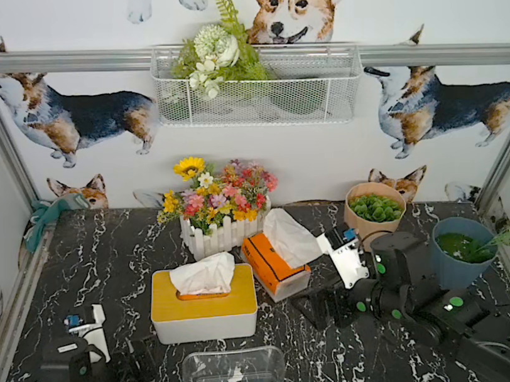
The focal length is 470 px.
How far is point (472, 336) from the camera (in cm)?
53.7
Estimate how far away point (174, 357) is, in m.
0.969
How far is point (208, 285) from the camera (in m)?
0.962
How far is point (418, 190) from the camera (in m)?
1.256
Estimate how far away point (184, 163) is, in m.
1.047
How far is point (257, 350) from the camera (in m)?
0.862
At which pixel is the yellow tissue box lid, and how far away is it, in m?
(242, 297), 0.961 m
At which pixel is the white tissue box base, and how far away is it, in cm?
(203, 328), 96.4 cm
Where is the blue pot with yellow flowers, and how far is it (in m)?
(461, 250), 1.051 m
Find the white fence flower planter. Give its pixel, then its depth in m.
(217, 209), 1.035 m
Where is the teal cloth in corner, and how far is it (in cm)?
(44, 211), 120.9 cm
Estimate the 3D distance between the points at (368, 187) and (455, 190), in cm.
29.8
